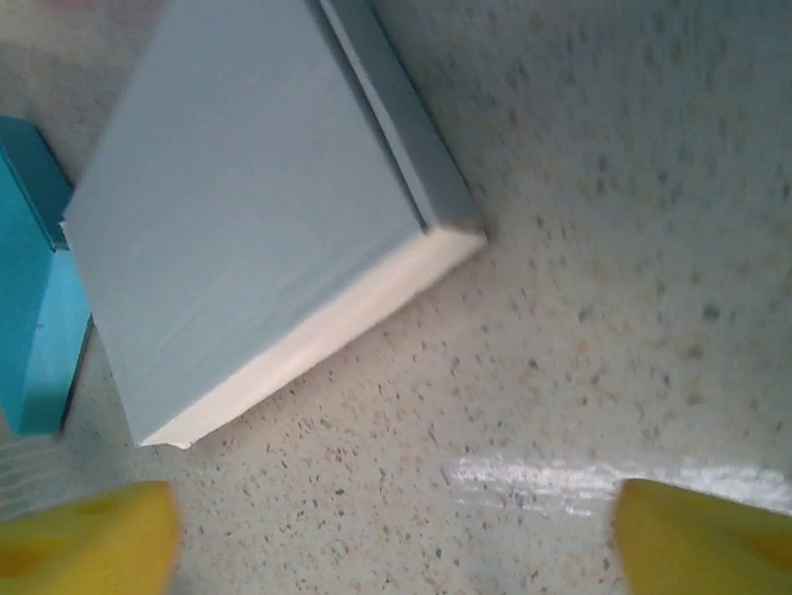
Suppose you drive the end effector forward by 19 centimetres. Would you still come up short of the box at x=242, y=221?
No.
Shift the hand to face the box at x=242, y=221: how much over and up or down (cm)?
4.9 centimetres left and 2.6 centimetres up in the end effector's frame.
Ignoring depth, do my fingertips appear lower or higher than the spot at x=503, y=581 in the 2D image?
In the 2D image, the fingertips appear higher than the spot at x=503, y=581.
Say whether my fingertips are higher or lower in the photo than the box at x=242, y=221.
The fingertips are lower in the photo.
